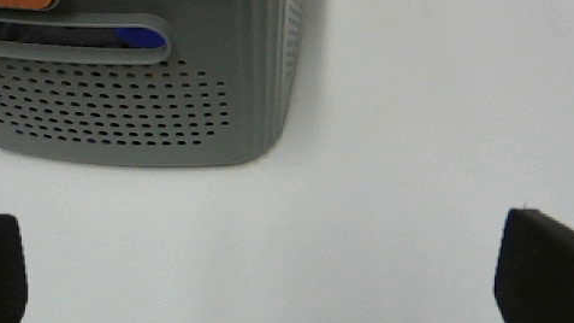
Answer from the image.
[request] Poking the grey perforated basket at (138, 93) so it moves away from the image's vertical centre line: right or left side?
[reply] right
[request] Which way should the gripper drift, right or left, to steer clear of the grey perforated basket at (138, 93)?
[reply] right
